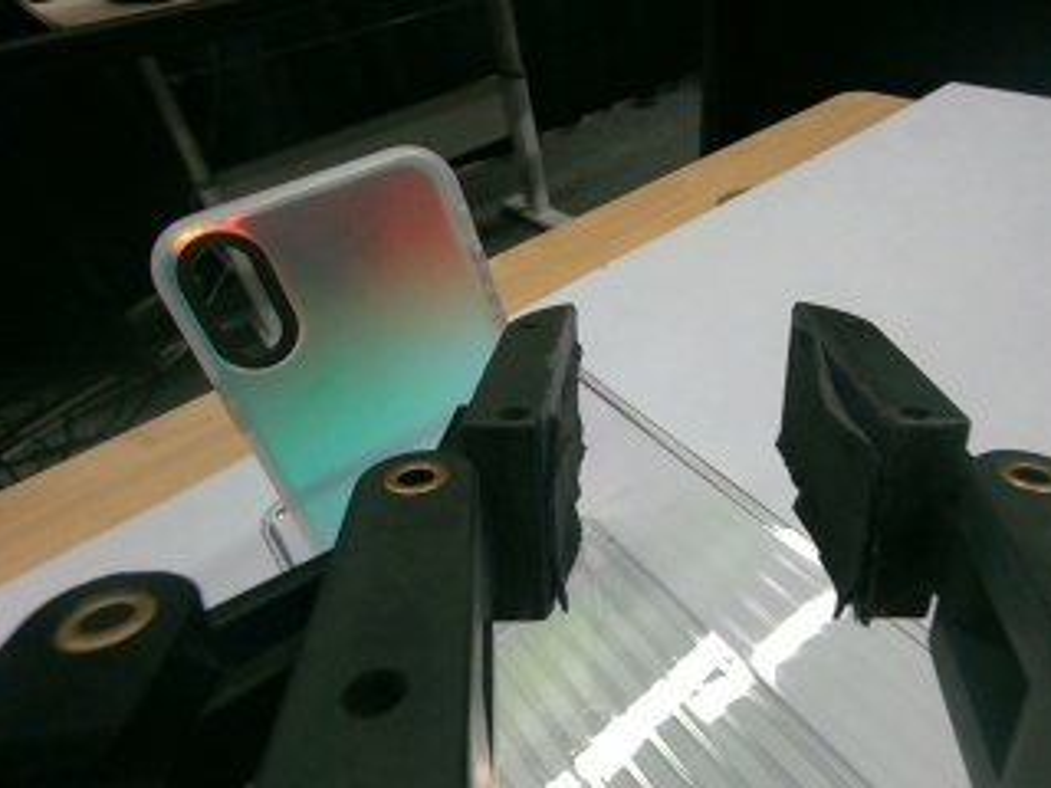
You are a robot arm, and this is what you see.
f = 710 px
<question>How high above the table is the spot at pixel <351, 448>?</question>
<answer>8.2 cm</answer>
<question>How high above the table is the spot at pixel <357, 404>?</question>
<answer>9.2 cm</answer>
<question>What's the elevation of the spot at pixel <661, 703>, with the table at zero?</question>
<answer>0.0 cm</answer>
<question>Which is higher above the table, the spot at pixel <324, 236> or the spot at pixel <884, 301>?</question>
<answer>The spot at pixel <324, 236></answer>
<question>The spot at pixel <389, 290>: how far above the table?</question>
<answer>11.6 cm</answer>
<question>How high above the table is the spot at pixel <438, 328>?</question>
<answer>10.2 cm</answer>
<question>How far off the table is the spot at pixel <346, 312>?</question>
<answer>11.6 cm</answer>
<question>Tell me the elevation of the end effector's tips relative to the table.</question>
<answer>12.8 cm</answer>
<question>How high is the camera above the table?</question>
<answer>20.5 cm</answer>
